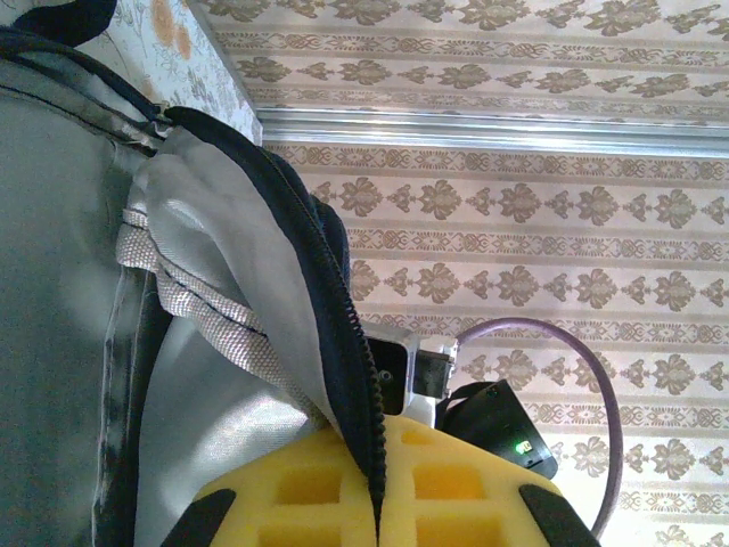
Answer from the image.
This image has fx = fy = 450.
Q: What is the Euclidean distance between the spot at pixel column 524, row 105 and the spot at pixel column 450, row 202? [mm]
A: 186 mm
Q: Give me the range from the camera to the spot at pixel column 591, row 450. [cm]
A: 74.1 cm
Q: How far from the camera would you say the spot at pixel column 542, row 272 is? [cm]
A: 75.0 cm
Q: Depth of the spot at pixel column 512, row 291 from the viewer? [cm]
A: 74.7 cm
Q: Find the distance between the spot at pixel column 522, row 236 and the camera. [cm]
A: 75.1 cm
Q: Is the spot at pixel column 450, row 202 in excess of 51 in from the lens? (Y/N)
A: N
